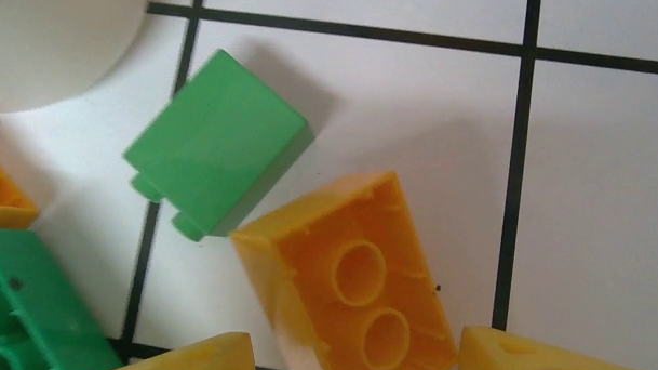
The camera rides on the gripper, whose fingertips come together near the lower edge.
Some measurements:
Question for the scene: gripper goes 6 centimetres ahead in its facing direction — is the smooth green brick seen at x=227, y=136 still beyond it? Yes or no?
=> no
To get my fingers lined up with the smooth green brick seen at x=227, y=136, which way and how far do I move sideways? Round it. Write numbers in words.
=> left: three centimetres
